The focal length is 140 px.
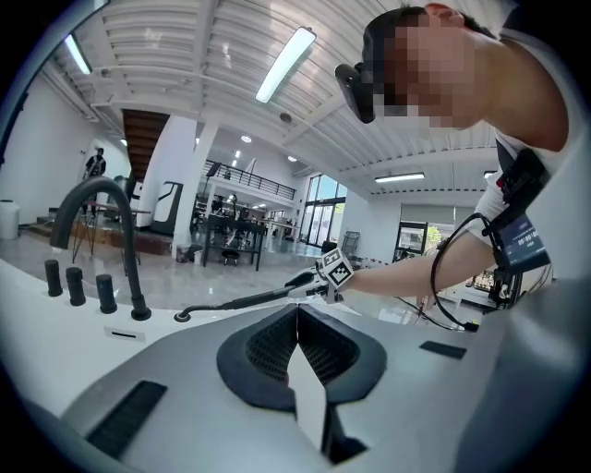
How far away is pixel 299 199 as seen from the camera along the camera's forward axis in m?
4.95

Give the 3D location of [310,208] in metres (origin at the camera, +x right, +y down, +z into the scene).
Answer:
(0.541, -0.991, 4.969)

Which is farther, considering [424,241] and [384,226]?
[384,226]

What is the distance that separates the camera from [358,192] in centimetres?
443.7

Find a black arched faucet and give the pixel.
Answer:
[130, 263]

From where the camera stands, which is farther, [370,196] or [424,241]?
[370,196]

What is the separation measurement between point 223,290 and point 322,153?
3638mm

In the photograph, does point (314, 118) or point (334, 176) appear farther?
point (334, 176)

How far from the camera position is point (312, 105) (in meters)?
1.80

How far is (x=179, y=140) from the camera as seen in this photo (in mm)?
2362

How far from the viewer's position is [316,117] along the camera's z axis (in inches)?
74.48

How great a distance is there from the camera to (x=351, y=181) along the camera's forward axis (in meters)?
4.16

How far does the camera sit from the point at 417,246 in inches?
143.90

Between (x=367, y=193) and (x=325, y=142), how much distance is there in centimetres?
277.6

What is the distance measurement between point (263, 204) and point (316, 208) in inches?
73.91

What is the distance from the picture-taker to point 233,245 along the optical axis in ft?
8.25

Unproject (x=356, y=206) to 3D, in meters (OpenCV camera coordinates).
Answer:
(2.385, -1.141, 5.132)

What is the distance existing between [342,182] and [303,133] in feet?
6.83
